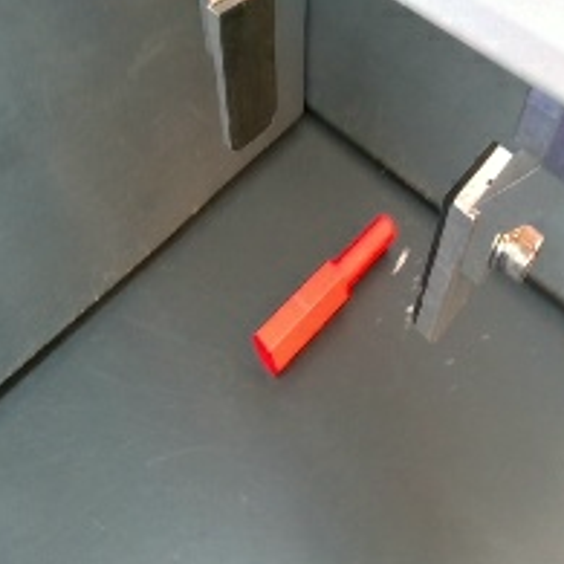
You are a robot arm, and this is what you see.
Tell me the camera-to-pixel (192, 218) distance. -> approx. 12.2 inches
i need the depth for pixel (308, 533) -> approx. 8.3 inches
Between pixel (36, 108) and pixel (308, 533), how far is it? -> approx. 8.8 inches
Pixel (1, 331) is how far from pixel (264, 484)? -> approx. 6.2 inches
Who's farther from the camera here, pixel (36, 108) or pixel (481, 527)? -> pixel (36, 108)
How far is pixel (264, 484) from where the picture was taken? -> approx. 8.8 inches
